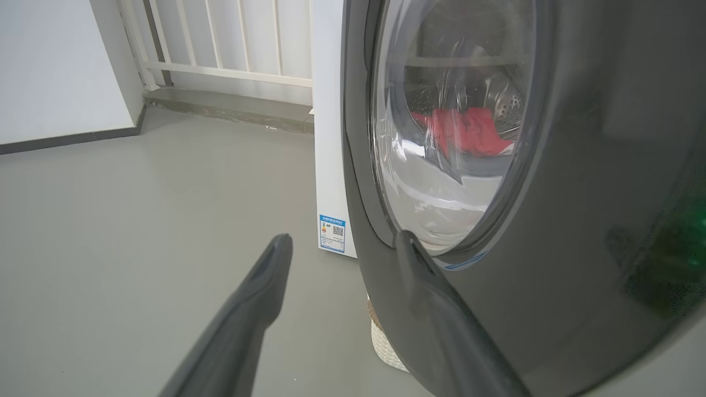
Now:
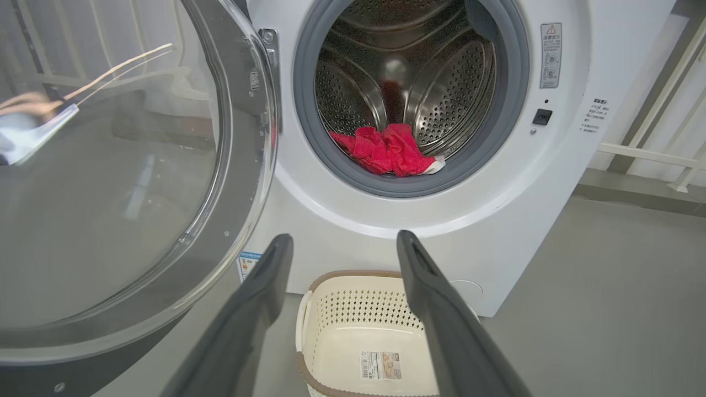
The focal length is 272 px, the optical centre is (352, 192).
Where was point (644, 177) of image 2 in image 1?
out of view
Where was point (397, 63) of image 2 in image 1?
[481, 49]
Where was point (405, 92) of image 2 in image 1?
[487, 80]
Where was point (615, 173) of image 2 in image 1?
out of view
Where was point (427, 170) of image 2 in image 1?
[502, 151]
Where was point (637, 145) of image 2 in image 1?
out of view
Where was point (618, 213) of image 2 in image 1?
out of view
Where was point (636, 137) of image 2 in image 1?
out of view
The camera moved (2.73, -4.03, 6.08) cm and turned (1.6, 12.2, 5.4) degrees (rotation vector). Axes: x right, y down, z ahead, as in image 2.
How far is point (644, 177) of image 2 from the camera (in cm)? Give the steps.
Match in image 1: out of view, so can't triangulate
Depth by eye ≈ 135.1 cm
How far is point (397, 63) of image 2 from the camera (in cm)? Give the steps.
Match in image 1: (481, 49)
Lens distortion: small
With the camera's turn undone = (481, 49) rotated by (-1.6, -12.2, -5.4) degrees = (402, 60)
Shift in x = 402 − 397 = 5 px, too small to triangulate
Depth by eye ≈ 63.0 cm
